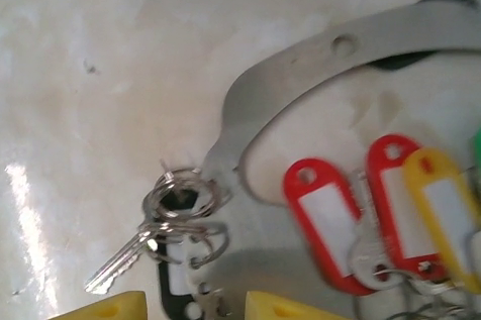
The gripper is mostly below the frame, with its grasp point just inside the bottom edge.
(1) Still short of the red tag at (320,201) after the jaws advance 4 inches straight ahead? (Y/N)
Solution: N
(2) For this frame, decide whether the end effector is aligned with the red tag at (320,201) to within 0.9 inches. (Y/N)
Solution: N
